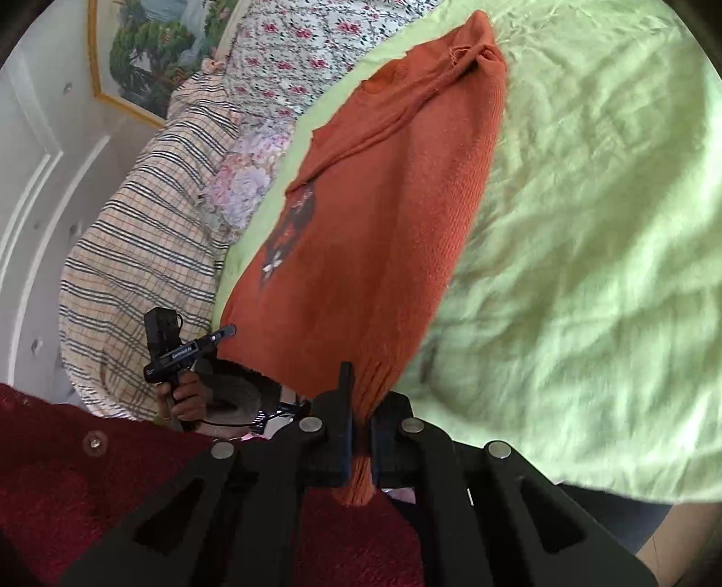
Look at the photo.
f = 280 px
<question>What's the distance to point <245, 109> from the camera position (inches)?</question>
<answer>I'd estimate 30.3 in.</answer>
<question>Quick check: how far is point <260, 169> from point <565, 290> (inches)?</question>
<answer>36.0 in or so.</answer>
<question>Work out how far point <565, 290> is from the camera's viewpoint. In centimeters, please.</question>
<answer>7.4 cm, roughly.</answer>
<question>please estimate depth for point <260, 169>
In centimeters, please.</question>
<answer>Maybe 80.5 cm.</answer>
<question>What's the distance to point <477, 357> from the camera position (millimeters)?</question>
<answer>Roughly 97 mm from the viewpoint.</answer>
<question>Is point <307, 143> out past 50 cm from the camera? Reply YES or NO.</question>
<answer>YES</answer>
